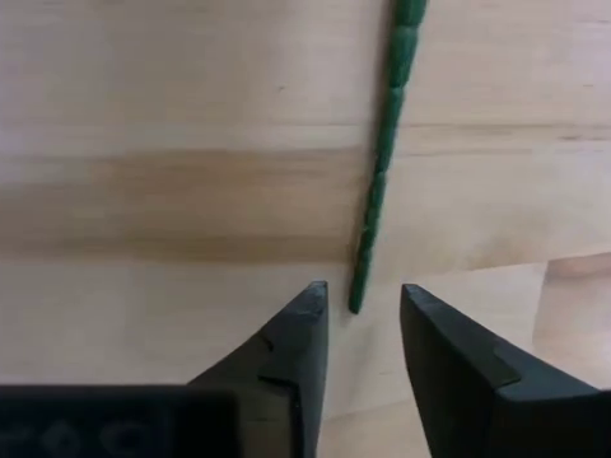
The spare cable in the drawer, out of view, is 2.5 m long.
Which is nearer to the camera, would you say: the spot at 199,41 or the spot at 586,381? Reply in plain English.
That's the spot at 199,41.

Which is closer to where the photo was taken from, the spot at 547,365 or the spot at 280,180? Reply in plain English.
Should be the spot at 547,365.

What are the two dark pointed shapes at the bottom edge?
They're the gripper's fingers.

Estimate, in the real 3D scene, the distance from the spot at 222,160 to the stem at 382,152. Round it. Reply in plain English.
Roughly 4 cm.

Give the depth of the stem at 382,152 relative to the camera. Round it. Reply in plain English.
The camera is 10 cm from the stem at 382,152.

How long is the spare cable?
The spare cable is 2.5 m long.

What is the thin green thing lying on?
a wooden surface

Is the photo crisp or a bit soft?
It's a bit soft and blurry.

